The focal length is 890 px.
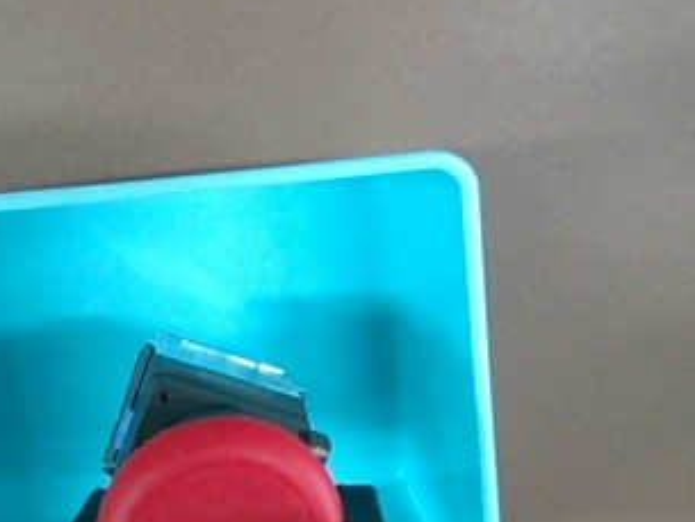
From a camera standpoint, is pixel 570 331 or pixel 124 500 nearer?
pixel 124 500

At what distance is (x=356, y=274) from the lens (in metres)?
0.241

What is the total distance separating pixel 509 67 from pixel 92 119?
0.365 ft

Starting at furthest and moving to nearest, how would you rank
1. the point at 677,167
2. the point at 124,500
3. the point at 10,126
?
the point at 677,167 > the point at 10,126 > the point at 124,500

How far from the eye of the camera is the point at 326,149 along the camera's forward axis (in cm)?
23.4

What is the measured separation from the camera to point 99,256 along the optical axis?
0.232 meters

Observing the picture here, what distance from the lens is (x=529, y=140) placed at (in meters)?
0.241

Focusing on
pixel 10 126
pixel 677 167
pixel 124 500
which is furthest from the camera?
pixel 677 167

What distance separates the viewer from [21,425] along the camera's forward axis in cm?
23.8

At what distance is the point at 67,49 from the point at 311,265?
86 millimetres

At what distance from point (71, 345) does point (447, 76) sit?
12.4 cm

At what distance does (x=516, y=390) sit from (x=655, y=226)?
6.0 centimetres

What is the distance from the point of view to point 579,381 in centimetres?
25.6

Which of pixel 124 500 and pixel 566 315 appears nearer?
pixel 124 500

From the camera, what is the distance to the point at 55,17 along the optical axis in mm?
219

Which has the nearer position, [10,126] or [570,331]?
[10,126]

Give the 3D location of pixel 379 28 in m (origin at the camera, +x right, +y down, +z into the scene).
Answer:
(0.008, -0.061, 0.230)

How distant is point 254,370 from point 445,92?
0.321 feet

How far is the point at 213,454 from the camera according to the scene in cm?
13.2

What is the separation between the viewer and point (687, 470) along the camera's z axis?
265 mm

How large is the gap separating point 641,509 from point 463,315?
0.119 m

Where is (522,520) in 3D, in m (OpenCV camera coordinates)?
(0.050, 0.074, 0.262)

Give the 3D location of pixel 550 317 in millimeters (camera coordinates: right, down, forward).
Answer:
(56, 15, 251)
